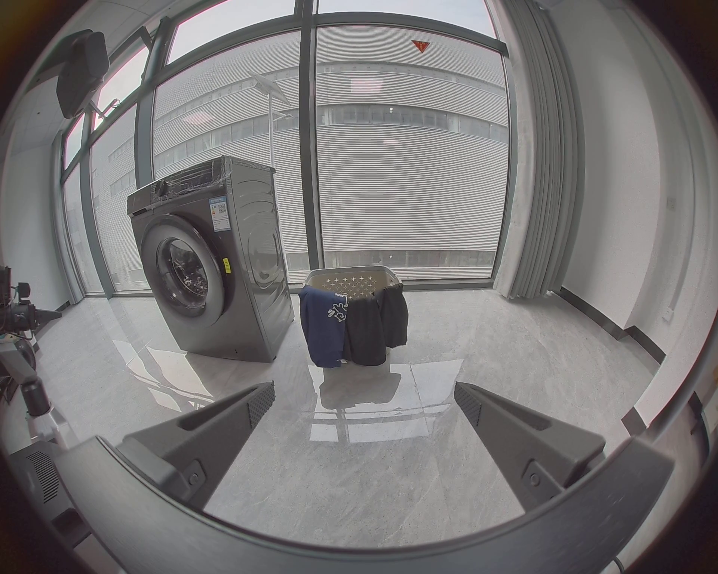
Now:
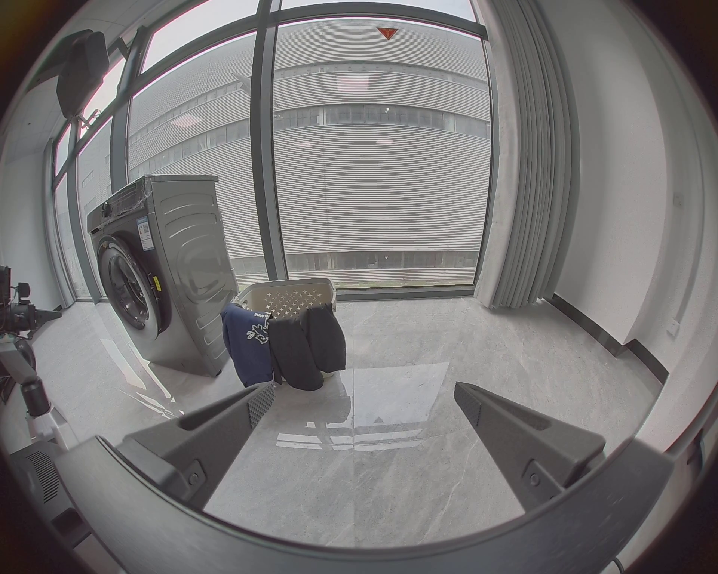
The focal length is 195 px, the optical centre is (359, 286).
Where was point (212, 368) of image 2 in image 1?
[271, 353]
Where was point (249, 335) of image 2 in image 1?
[330, 313]
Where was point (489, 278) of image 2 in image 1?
[507, 271]
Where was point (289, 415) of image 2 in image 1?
[358, 390]
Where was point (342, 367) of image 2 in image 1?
[403, 342]
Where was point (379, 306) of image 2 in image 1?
[411, 296]
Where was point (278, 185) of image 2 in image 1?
[320, 182]
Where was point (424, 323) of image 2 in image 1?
[455, 310]
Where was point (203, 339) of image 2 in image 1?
[264, 323]
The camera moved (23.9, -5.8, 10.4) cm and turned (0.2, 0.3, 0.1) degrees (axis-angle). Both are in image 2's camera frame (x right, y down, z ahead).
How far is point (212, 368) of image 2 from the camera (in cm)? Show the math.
In image 1: (271, 353)
Lens distortion: too large to triangulate
Depth ~ 68.4 cm
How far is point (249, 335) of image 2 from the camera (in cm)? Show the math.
In image 1: (330, 313)
Lens distortion: too large to triangulate
Depth ~ 55.2 cm
